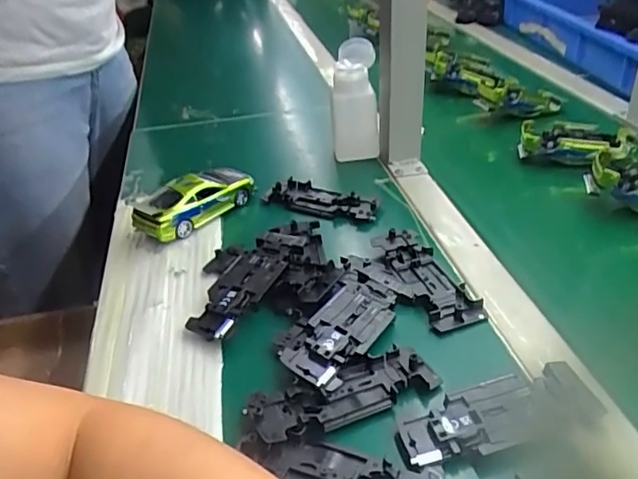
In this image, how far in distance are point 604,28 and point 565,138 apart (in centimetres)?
30.4

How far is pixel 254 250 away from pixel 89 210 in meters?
0.569

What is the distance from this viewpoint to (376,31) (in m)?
1.115

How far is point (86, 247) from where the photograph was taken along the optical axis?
975 mm

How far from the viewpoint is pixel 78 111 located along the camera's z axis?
0.869m

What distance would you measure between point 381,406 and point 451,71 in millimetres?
622

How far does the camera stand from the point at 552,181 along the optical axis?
648 mm

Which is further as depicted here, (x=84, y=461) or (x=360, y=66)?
(x=360, y=66)

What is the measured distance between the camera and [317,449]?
1.112 ft

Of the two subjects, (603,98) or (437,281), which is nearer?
(437,281)

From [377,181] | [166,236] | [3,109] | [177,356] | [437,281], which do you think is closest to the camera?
[177,356]

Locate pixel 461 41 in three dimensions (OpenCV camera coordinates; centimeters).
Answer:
(28.3, -39.2, 110.0)

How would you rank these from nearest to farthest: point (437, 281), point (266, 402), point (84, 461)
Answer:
point (84, 461) → point (266, 402) → point (437, 281)

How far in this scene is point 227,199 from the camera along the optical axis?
0.583 m

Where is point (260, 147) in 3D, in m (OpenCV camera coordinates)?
(-0.087, -0.138, 0.844)

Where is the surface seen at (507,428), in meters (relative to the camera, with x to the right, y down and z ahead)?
(0.114, 0.114, 0.334)

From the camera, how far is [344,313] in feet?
1.386

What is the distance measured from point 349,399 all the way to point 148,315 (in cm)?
18.6

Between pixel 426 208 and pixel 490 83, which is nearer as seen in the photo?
pixel 426 208

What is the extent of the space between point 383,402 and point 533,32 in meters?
0.943

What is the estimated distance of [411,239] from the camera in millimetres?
504

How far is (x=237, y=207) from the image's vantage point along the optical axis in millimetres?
592

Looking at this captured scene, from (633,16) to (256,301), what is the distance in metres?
0.709
